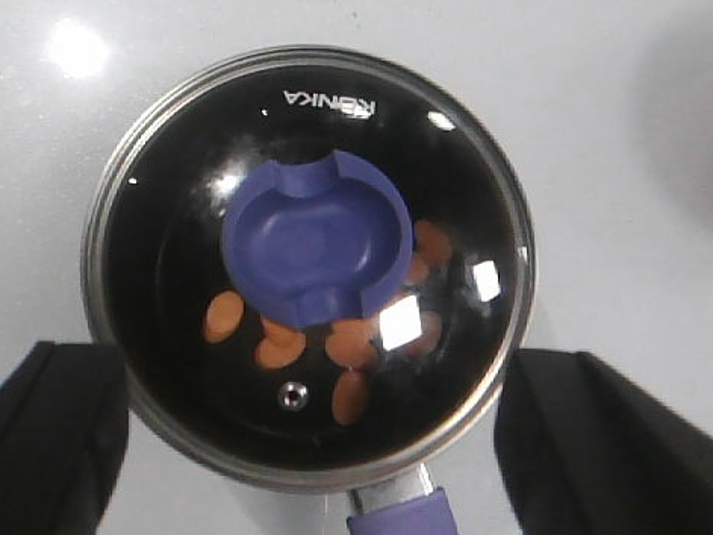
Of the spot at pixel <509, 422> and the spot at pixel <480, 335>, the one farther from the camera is the spot at pixel <480, 335>.
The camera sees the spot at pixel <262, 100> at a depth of 285 millimeters.
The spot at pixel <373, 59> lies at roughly 296 millimeters from the camera.
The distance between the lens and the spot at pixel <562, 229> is 384 millimeters.
